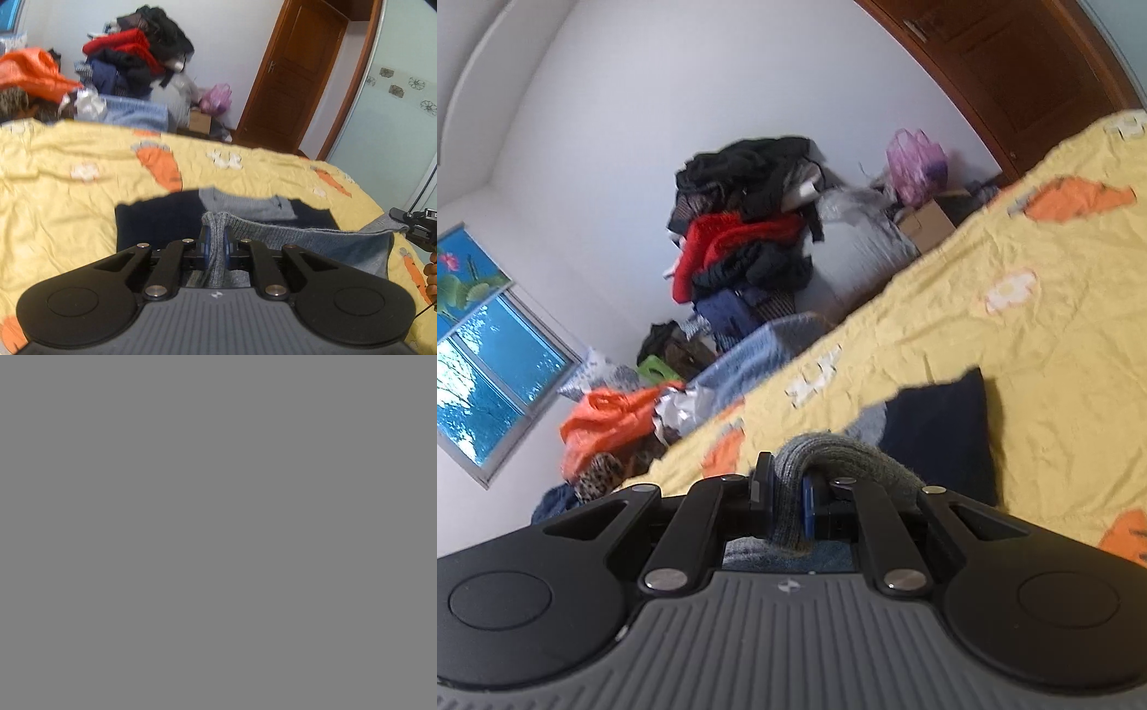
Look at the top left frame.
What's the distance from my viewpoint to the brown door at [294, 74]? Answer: ~201.7 centimetres
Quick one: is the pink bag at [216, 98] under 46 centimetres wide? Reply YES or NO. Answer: YES
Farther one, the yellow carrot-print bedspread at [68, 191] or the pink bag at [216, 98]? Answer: the pink bag
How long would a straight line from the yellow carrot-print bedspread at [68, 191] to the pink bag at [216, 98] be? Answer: ~178.8 centimetres
